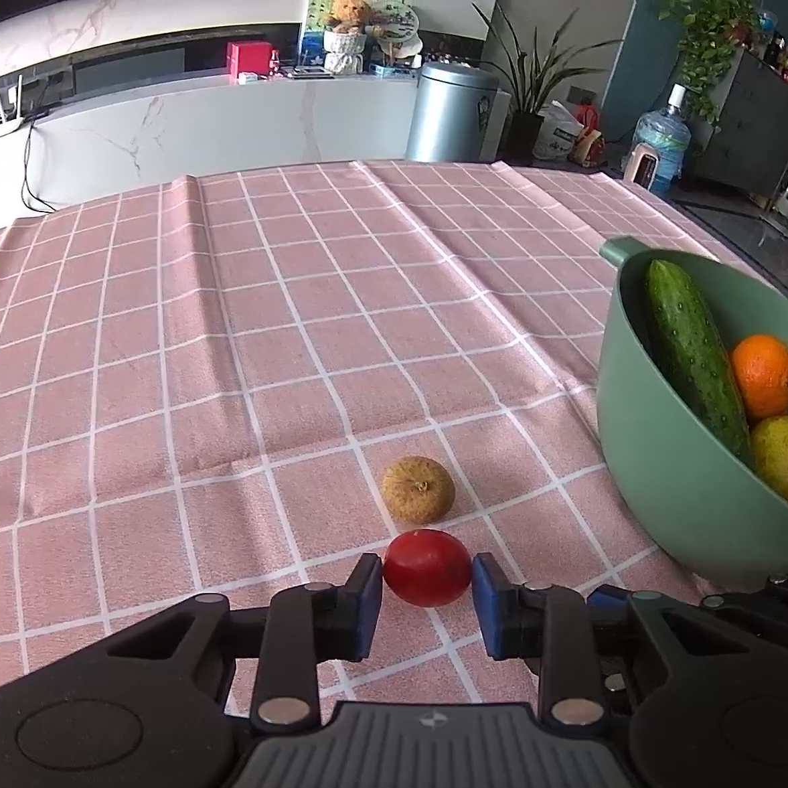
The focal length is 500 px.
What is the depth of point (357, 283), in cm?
29.5
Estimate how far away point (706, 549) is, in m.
0.165
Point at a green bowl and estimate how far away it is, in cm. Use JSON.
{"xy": [645, 429], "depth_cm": 16.8}
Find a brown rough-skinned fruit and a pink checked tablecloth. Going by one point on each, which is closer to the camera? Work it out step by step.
Brown rough-skinned fruit: at (418, 489), depth ≈ 18.0 cm
Pink checked tablecloth: at (196, 335), depth ≈ 23.9 cm
Comparison: 18.0 < 23.9
Closer: brown rough-skinned fruit
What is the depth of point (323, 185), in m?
0.391
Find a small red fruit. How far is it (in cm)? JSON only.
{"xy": [427, 568], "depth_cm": 14.7}
